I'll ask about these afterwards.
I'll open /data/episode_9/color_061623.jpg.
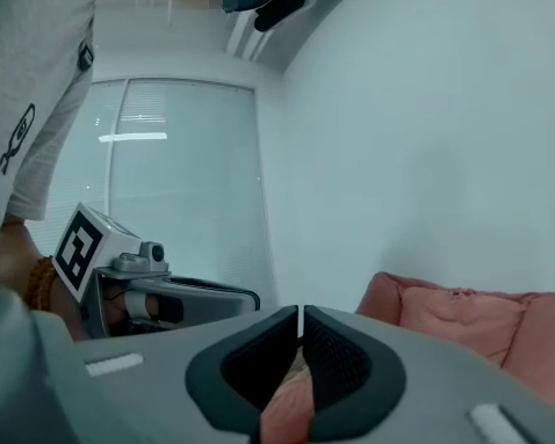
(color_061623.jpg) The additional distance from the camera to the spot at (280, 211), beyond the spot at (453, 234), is 1.02 metres.
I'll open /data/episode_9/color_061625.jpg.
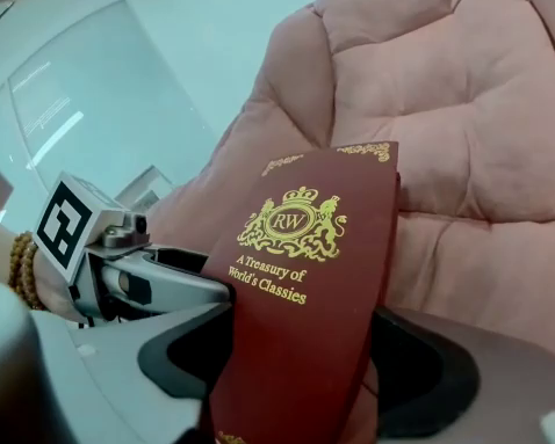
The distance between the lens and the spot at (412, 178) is 0.17 metres.
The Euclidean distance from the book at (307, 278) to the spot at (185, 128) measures 1.36 metres.
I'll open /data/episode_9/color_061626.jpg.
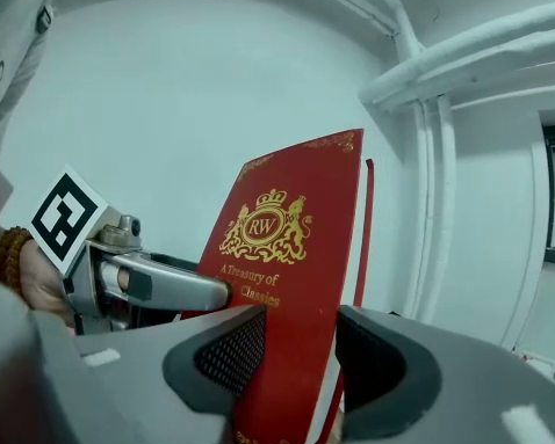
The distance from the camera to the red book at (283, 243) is 0.12 metres.
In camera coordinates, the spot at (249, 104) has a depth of 0.92 metres.
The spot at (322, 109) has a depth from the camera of 1.07 metres.
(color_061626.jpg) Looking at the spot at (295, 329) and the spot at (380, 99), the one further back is the spot at (380, 99).
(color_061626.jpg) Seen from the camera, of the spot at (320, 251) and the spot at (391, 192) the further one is the spot at (391, 192).
